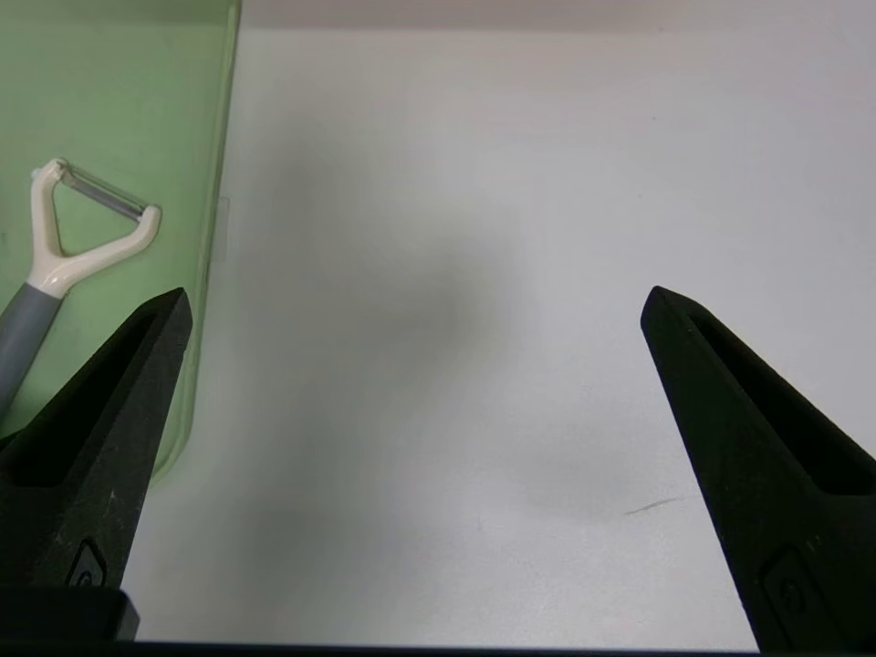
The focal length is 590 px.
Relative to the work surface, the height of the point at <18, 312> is 1.7 centimeters.
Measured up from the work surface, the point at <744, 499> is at 16.9 centimeters.
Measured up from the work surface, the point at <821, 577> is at 18.4 centimeters.
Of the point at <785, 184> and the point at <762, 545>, the point at <785, 184> is lower.
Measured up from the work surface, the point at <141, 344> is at 16.8 centimeters.
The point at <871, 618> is 19.0 centimeters above the work surface.
